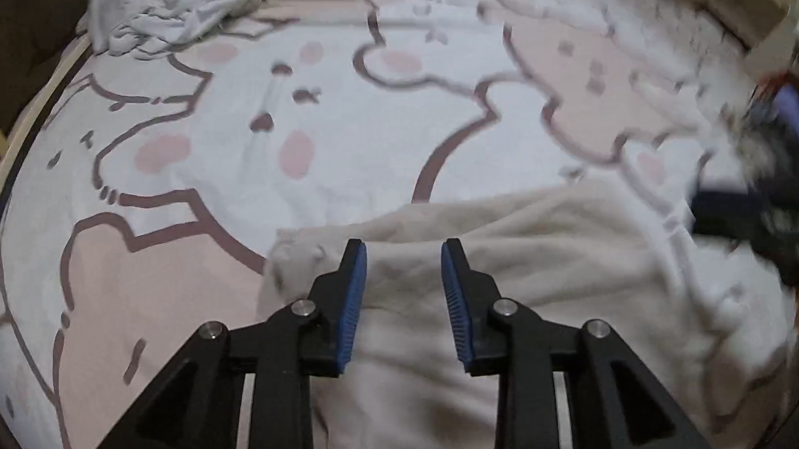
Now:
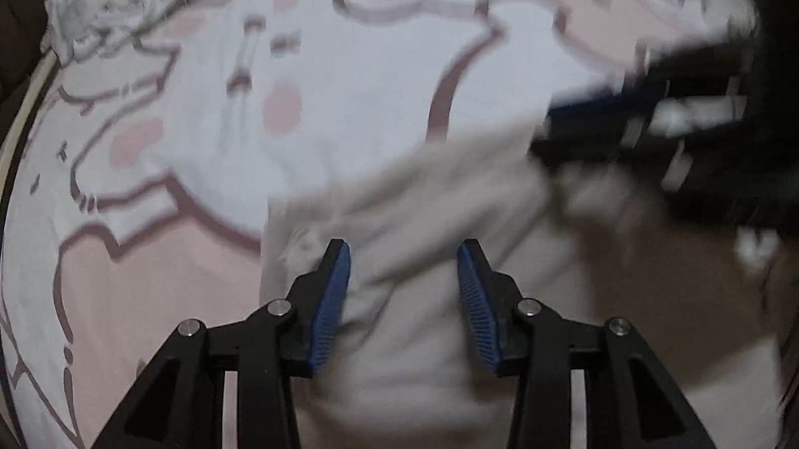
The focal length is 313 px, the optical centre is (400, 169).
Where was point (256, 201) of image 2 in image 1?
[266, 229]
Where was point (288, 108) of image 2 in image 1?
[302, 156]
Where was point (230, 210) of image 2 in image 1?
[242, 232]
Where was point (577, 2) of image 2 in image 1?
[570, 92]
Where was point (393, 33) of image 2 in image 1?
[400, 103]
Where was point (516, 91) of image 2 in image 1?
[495, 171]
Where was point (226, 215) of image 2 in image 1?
[238, 236]
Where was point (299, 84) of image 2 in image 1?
[314, 135]
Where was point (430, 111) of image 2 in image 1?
[418, 179]
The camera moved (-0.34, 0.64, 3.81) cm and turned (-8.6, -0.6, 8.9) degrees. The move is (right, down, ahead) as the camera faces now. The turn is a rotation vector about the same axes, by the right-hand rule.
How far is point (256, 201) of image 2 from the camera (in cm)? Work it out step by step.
Match in image 1: (266, 229)
Lens distortion: too large to triangulate
Depth ≈ 15.2 cm
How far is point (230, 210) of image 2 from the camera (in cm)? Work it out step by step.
Match in image 1: (242, 232)
Lens distortion: too large to triangulate
Depth ≈ 14.9 cm
